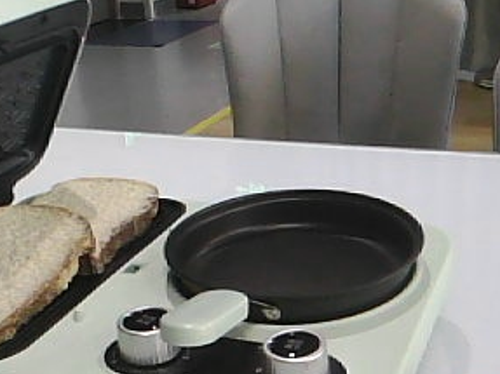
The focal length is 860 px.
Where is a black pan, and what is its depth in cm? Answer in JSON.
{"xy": [314, 254], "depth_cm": 57.0}
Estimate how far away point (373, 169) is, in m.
0.872
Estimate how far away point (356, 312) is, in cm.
48.4
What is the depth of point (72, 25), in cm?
58.6
